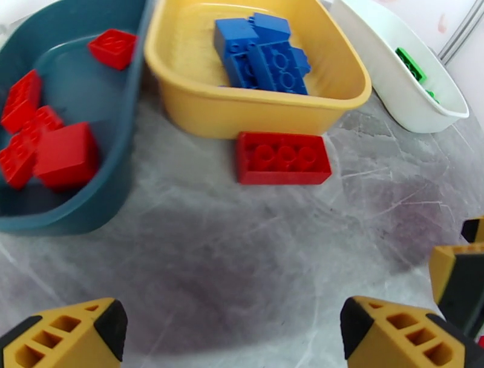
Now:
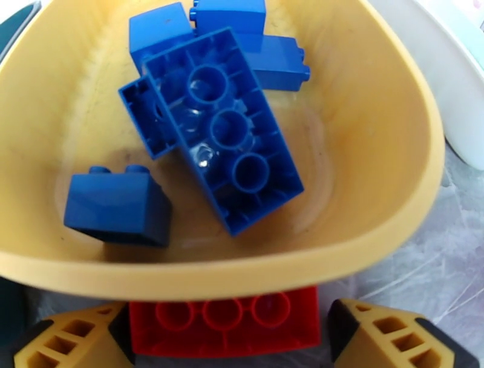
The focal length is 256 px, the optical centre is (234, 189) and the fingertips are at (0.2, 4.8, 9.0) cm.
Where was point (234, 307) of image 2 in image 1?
[292, 153]
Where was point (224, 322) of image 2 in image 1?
[288, 159]
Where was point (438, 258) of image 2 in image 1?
[387, 170]
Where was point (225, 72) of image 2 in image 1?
[286, 58]
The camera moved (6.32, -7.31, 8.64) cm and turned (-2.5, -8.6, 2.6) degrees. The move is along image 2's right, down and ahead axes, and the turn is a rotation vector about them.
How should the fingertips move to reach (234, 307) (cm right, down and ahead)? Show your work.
Same point in image 1: (292, 153)
Lens distortion: small
Corrected for the turn = (292, 153) rotated by (2.5, 8.6, -2.6) degrees = (333, 136)
Shift in y = 136 - 307 = -171 px
Pixels from centre = 136 - 189 = -53 px
Depth = (focal length · move down - pixels from centre · move ahead) / shift = (256 · (-7.31) - (-53) · 8.64) / (-171) = (-1871.36 - (-457.92)) / (-171) = -1413.44 / (-171) = 8.3 cm
Right of the camera ≈ 0.0 cm
Down from the camera ≈ 4.1 cm
From the fingertips = (right, down, depth) - fingertips = (0.0, 4.1, 8.3) - (0.2, 4.8, 9.0) = (-0.2, -0.7, -0.7) cm
Would the fingertips close on that exact spot? yes
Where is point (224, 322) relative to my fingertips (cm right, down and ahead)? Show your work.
Same point in image 1: (288, 159)
Lens distortion: too large to triangulate
Depth ≈ 7.5 cm
Right of the camera ≈ -0.4 cm
Down from the camera ≈ 4.4 cm
From the fingertips = (right, down, depth) - fingertips = (-0.4, 4.4, 7.5) - (0.2, 4.8, 9.0) = (-0.6, -0.4, -1.5) cm
Would the fingertips close on that exact spot? maybe
